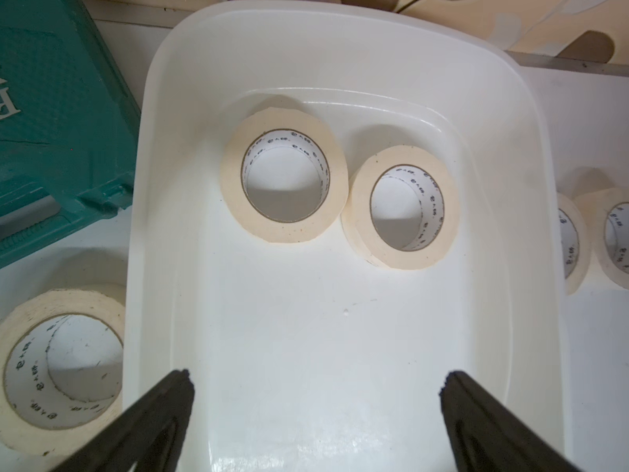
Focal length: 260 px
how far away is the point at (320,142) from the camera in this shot 24.5 centimeters
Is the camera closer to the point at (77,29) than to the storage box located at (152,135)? no
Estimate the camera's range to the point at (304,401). 26.2 centimeters
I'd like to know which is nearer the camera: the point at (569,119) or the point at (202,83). the point at (202,83)
